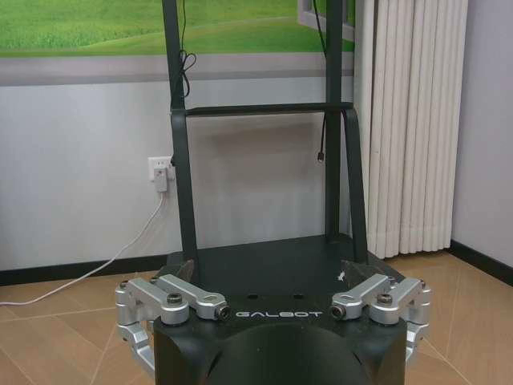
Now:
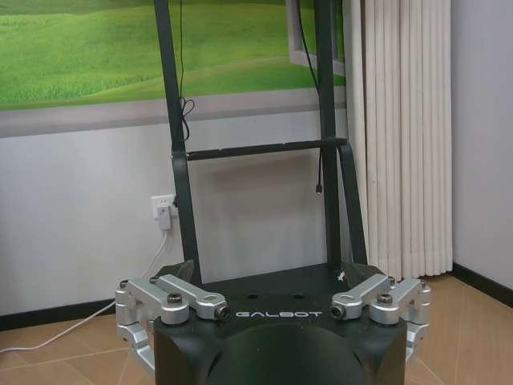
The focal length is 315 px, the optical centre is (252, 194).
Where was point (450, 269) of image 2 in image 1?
[447, 245]
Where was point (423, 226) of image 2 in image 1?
[424, 201]
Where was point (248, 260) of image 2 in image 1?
[244, 228]
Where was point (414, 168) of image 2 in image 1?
[419, 141]
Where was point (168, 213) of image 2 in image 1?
[165, 175]
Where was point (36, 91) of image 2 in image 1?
[29, 38]
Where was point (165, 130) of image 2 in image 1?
[164, 87]
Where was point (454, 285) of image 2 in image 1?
[450, 262]
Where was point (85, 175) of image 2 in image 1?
[80, 131]
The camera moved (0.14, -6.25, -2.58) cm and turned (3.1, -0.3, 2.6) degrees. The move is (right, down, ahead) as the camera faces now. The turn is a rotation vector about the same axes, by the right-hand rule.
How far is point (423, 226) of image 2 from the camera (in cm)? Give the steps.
Match in image 1: (424, 201)
Lens distortion: small
Without the rotation = (424, 201) rotated by (-3.1, 0.3, -2.6) degrees = (427, 210)
Disparity in y = 210 - 226 = -16 px
Pixels from centre = 210 - 194 = 16 px
Depth = (focal length * move down - pixels from centre * move ahead) / disparity = (315 * (-6.25) - 16 * (-2.58)) / (-16) = (-1968.75 - (-41.28)) / (-16) = -1927.47 / (-16) = 120.5 cm
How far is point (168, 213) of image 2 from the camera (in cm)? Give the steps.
Match in image 1: (165, 175)
Lens distortion: small
Without the rotation = (165, 175) rotated by (-3.1, 0.3, -2.6) degrees = (167, 196)
Disparity in y = 196 - 213 = -17 px
Pixels from centre = 196 - 194 = 2 px
Depth = (focal length * move down - pixels from centre * move ahead) / disparity = (315 * (-6.25) - 2 * (-2.58)) / (-17) = (-1968.75 - (-5.16)) / (-17) = -1963.59 / (-17) = 115.5 cm
